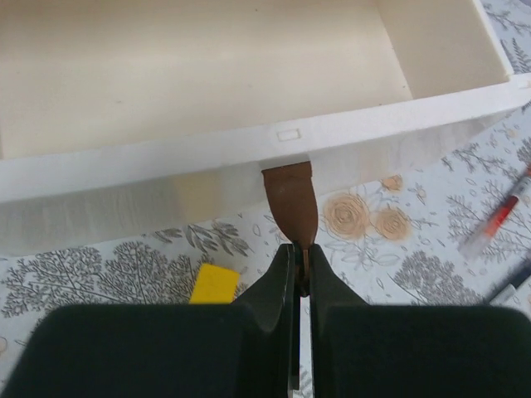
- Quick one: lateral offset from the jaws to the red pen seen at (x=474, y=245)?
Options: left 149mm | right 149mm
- right 149mm
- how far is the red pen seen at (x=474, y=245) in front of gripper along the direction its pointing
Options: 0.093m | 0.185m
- 0.093m
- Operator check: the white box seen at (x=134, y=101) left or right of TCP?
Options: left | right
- left
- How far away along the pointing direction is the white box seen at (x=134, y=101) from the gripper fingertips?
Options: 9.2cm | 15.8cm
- 9.2cm
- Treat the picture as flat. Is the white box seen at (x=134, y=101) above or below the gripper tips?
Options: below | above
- above
